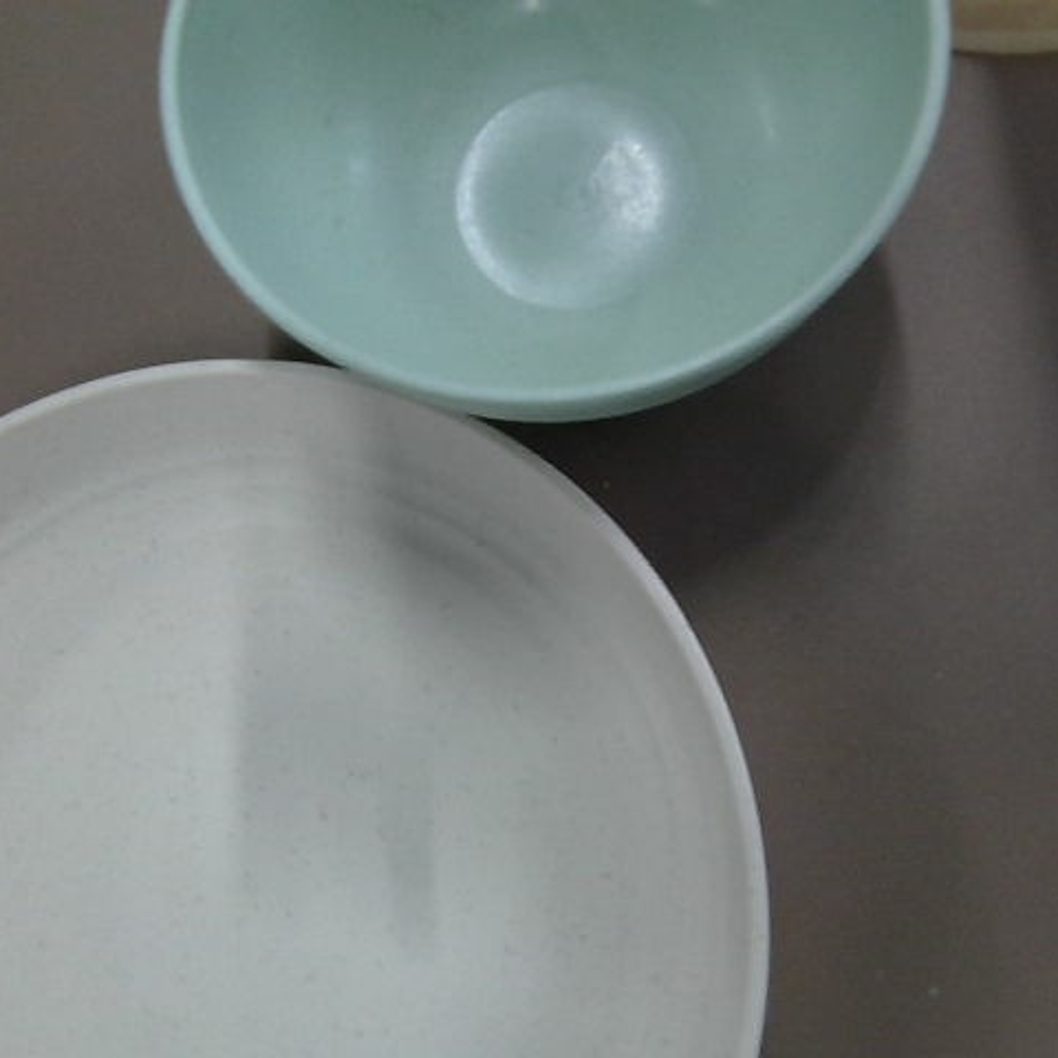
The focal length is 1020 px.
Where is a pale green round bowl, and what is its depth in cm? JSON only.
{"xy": [547, 199], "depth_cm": 21.9}
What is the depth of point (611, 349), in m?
0.20
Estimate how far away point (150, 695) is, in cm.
20.8
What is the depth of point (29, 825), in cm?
20.4
